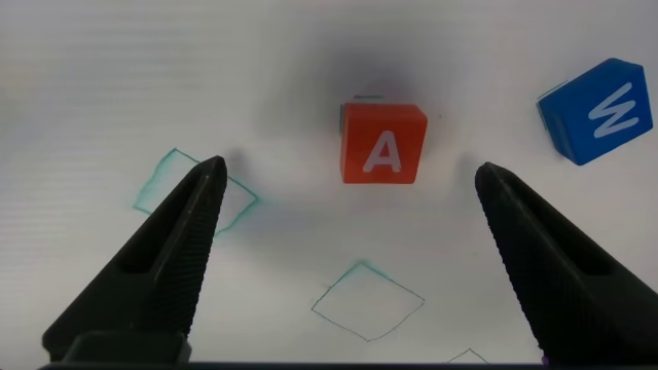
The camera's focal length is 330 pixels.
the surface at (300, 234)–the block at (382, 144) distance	0.067 metres.
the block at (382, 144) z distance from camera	0.125 metres.
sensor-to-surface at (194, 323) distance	0.196 metres.
